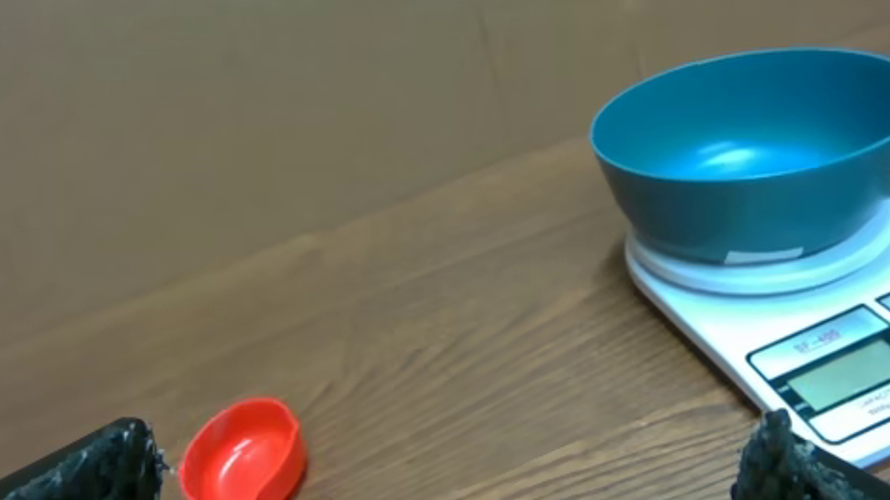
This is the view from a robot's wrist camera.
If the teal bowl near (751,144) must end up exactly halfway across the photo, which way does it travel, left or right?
left

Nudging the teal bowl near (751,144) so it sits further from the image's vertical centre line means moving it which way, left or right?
right

